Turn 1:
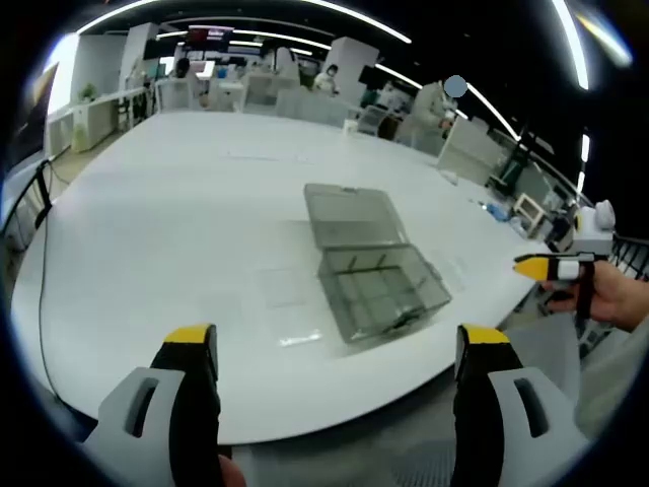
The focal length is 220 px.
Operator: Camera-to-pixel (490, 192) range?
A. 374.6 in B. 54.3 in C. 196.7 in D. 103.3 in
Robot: B
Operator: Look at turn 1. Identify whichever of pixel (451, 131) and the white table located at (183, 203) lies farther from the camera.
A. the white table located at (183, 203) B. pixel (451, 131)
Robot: B
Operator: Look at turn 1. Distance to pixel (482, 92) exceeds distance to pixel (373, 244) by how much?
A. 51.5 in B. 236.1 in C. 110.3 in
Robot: C
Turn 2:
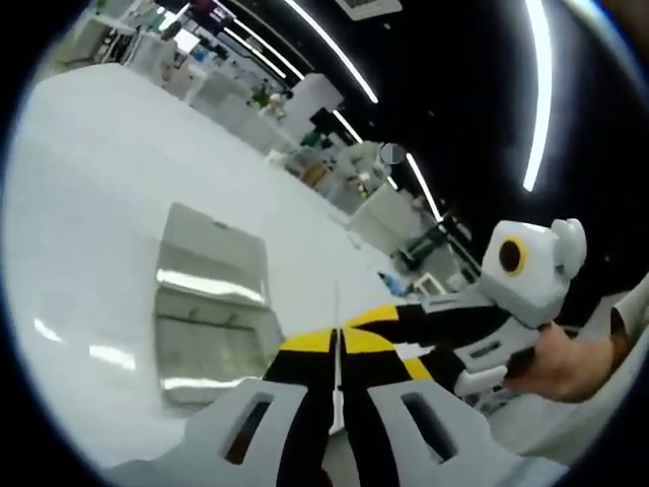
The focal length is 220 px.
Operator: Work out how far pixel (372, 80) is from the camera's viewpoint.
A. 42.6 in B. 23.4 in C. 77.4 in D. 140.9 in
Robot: D
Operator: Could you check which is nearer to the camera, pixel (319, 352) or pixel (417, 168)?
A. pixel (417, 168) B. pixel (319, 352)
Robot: B
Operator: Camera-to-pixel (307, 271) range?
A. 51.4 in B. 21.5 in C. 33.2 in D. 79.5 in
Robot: B
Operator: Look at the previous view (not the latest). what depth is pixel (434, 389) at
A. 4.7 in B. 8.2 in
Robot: B
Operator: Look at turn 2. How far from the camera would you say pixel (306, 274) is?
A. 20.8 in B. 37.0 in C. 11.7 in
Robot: A
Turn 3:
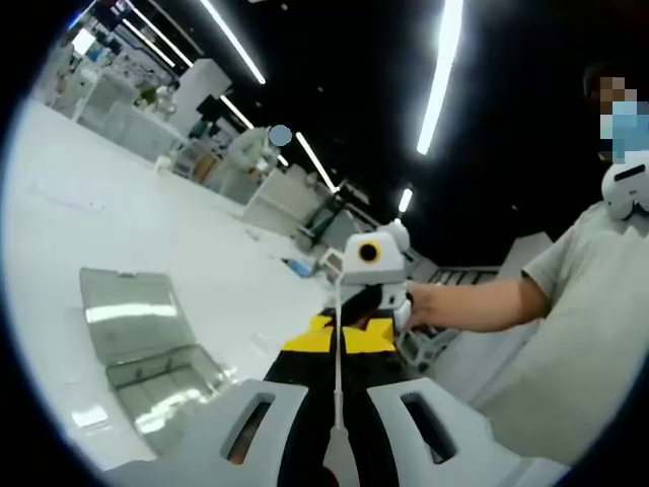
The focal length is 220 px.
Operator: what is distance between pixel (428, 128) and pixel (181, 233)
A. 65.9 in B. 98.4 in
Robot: B
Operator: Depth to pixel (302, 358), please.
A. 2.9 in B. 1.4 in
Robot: A
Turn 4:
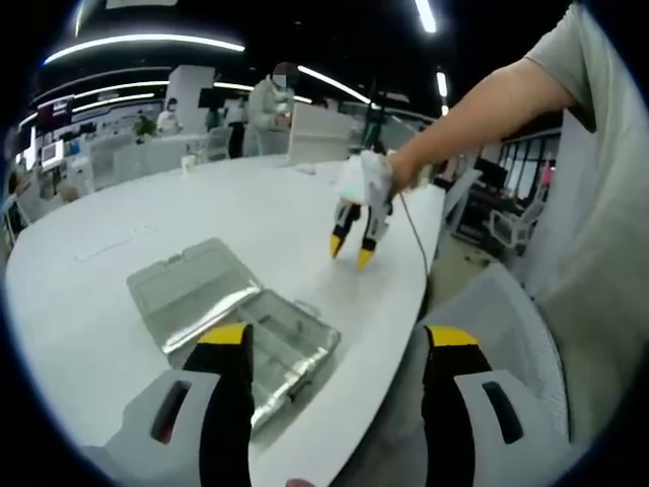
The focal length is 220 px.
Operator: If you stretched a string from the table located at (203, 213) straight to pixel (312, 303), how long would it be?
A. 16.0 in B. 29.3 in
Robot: A
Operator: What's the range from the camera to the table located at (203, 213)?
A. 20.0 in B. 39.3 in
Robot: A
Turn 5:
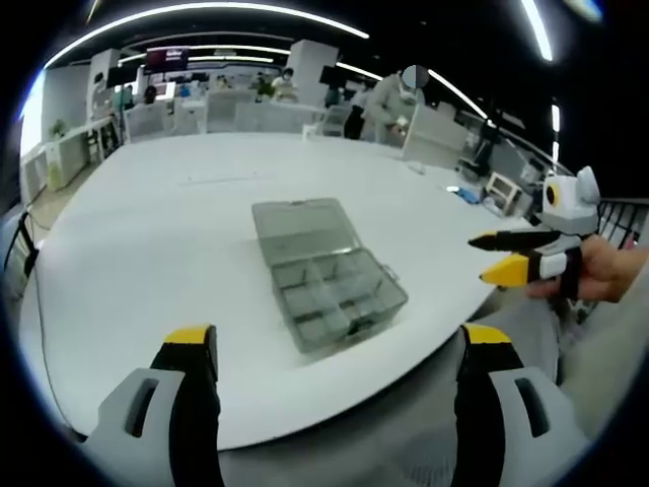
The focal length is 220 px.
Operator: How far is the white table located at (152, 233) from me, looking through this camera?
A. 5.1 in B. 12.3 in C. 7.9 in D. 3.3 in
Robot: B
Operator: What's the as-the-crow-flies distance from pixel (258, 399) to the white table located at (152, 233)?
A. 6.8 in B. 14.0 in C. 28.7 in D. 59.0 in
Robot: B
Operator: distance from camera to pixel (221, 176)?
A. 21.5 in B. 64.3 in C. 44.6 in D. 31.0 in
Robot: A
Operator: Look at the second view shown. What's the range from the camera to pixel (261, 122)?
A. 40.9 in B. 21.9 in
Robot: A
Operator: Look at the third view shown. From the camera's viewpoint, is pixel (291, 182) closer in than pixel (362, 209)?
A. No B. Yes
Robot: B
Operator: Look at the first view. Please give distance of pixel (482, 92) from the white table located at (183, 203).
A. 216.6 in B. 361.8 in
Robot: A
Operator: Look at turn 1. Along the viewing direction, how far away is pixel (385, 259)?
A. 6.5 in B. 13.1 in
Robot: B
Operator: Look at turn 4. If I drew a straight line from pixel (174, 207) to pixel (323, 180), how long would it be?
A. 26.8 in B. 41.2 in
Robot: A
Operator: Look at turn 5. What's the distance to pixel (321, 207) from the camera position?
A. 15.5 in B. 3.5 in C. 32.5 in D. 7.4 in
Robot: A
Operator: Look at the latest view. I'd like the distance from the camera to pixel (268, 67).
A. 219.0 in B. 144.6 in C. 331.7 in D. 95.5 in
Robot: B
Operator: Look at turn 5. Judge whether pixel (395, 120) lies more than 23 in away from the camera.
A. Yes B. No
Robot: A
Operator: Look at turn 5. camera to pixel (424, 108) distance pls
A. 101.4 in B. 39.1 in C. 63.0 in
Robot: B
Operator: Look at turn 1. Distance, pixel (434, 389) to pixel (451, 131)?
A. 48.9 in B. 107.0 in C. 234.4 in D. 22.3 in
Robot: A
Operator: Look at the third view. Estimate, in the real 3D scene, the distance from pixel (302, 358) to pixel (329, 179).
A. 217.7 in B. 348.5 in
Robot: A
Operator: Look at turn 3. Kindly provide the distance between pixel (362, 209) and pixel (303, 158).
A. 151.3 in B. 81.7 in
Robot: B
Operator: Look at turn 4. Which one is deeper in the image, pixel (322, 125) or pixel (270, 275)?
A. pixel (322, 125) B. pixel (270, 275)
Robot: A
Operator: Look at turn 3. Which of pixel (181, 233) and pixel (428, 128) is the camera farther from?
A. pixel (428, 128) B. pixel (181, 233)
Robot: A
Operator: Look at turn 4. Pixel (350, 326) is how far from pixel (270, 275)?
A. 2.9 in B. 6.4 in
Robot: B
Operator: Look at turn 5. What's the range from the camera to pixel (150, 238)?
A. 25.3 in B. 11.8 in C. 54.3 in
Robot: B
